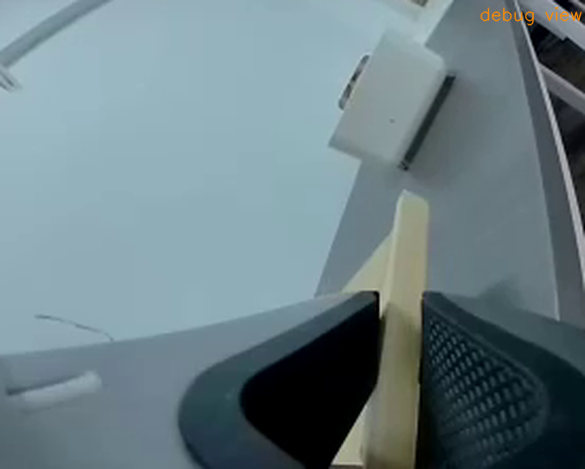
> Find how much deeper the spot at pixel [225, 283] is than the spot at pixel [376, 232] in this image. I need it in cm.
34.4
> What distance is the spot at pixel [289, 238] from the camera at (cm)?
93.0
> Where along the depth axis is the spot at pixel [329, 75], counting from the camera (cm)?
121.4
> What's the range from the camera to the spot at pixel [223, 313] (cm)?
83.5
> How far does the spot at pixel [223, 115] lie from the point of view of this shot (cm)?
104.8
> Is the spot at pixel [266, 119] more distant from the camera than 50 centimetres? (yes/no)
yes
